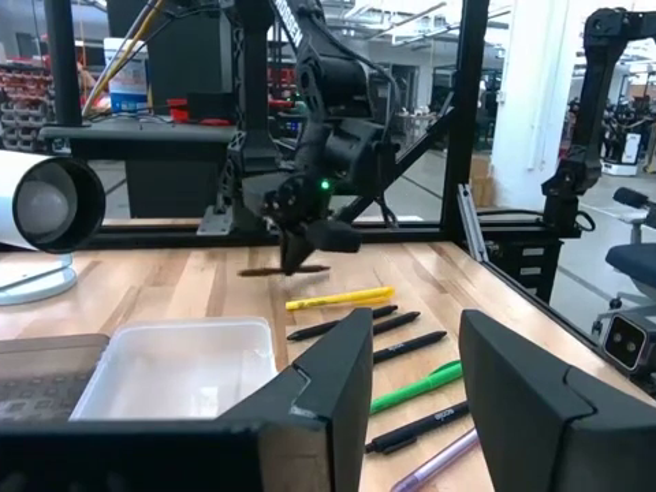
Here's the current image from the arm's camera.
Looking down the gripper's axis, the fingertips are behind the green pen located at <447, 373> by 26.2 cm.
Counting only the direction the gripper points, the black pen located at <395, 439> is ahead of the jaw tips by 17.7 cm.
For the fingertips to be even with the purple pen located at <457, 450>, the arm must advance 16.6 cm.
Relative to the jaws, the side-to-side position of the green pen located at <447, 373> is 5.6 cm to the right.
